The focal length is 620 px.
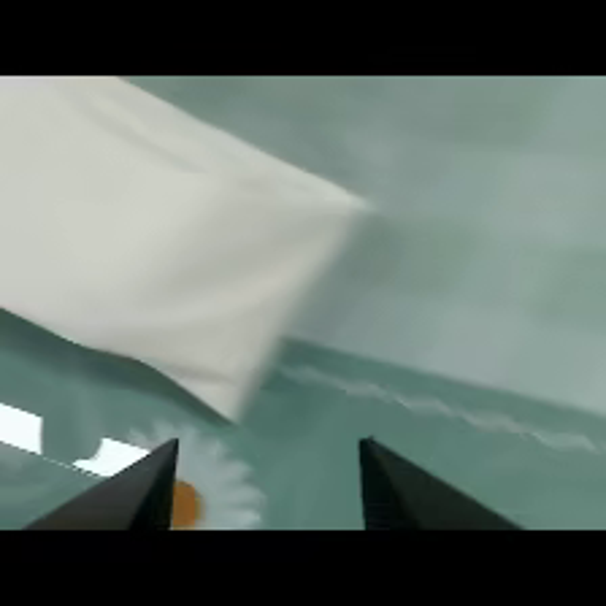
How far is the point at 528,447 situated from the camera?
31.0cm

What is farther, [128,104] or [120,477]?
[128,104]

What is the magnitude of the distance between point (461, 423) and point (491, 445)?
18 mm

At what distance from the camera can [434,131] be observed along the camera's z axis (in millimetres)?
296

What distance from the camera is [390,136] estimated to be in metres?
0.305

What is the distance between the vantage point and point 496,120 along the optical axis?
0.283 meters

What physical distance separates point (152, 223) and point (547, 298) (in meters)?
0.221

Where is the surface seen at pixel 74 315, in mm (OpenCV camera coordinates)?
(-123, -14, 403)

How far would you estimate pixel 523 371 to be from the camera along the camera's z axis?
30.1 centimetres

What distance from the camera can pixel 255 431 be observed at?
0.377 m

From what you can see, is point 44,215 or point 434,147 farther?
point 44,215

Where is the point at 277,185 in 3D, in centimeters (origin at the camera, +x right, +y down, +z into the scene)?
(0.8, -8.1, 33.2)

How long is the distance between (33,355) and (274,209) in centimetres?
21.4

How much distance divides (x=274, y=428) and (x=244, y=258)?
0.103 meters

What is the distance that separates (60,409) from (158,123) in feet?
0.690

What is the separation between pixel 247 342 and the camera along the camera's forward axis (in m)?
0.364

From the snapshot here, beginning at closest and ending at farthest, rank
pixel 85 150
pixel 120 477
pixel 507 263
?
pixel 120 477 < pixel 507 263 < pixel 85 150

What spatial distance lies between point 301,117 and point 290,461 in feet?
0.636

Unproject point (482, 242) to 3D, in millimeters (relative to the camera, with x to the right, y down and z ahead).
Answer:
(105, -45, 296)

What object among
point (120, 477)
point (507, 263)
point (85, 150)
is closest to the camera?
point (120, 477)

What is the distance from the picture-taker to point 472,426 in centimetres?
31.9

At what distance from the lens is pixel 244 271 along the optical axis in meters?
0.354
